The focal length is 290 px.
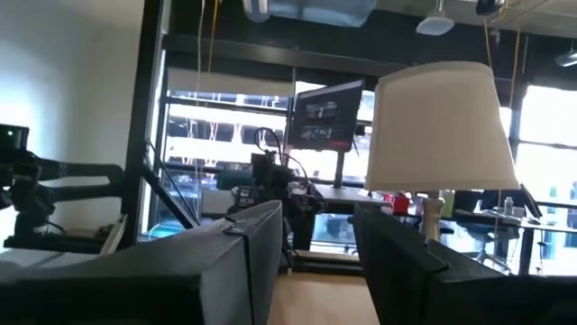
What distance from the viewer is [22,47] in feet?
6.426

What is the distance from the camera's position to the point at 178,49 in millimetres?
3379

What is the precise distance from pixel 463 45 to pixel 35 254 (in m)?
4.196

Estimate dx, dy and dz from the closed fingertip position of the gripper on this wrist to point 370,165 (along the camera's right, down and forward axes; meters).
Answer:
(0.127, -0.012, 0.423)

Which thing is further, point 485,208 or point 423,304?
point 485,208

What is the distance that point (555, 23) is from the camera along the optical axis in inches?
134.94

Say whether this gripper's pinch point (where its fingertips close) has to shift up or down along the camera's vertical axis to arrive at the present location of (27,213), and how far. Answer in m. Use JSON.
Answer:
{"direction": "down", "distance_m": 0.109}

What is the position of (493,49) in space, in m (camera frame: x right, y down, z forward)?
(2.457, -1.389, 3.582)

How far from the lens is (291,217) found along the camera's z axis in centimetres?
63.8

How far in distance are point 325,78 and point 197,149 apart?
5.952 ft

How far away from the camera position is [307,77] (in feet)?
11.903

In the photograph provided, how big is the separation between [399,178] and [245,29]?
10.953 ft

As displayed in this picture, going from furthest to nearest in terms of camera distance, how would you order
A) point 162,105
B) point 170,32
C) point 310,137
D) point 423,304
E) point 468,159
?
point 162,105 > point 170,32 > point 310,137 > point 468,159 > point 423,304

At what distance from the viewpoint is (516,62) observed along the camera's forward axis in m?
3.592

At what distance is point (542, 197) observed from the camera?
12.095ft

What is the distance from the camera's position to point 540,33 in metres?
3.599

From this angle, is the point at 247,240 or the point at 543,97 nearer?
the point at 247,240

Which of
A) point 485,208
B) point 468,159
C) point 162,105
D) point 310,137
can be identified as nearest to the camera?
point 468,159

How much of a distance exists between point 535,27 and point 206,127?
4.189m

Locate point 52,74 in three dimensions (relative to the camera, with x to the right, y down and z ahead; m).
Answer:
(-1.812, -0.654, 2.171)

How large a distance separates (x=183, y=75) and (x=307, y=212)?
3.436 meters

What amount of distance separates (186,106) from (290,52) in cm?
144.2

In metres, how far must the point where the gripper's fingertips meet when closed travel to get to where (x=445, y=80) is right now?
0.447

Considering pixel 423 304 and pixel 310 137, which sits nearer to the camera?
pixel 423 304

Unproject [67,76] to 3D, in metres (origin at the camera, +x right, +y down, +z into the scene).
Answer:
(-1.782, -0.670, 2.271)

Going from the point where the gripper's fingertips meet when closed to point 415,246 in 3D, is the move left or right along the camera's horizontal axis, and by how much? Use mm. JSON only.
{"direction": "right", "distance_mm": 19}

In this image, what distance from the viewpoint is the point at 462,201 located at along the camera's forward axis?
292.9cm
